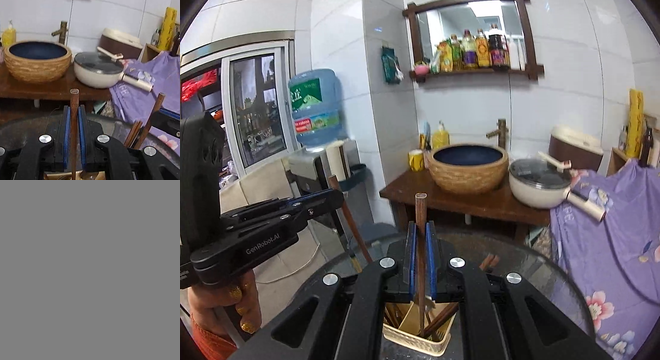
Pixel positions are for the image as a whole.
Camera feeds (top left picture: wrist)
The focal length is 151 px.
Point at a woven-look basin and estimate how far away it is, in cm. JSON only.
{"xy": [38, 63], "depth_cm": 67.8}
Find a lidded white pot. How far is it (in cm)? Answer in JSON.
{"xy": [97, 70], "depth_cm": 73.9}
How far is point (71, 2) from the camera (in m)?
0.988
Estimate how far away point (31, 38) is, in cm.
104.8
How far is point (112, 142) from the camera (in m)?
0.078
